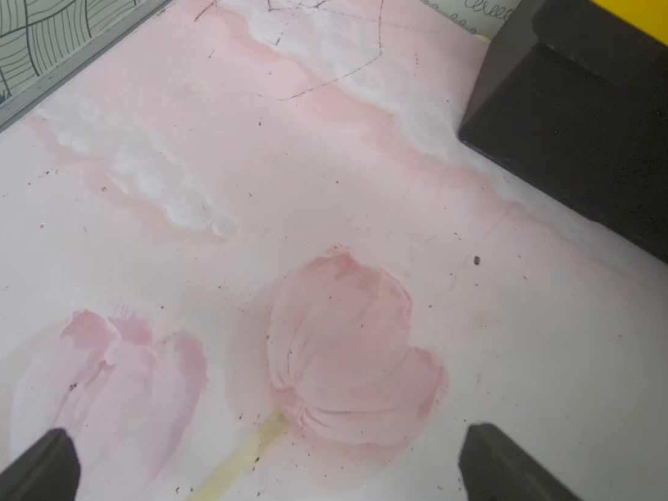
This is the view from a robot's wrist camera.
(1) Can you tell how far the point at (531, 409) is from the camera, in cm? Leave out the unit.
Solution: 27.9
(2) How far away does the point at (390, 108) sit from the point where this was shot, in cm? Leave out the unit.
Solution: 34.1
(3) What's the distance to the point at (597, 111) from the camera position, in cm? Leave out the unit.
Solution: 28.1
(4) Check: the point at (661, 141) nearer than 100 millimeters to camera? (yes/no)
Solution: No.
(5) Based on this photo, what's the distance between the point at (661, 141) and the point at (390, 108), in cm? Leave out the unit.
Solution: 17.1
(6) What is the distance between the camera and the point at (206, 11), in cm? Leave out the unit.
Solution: 31.3
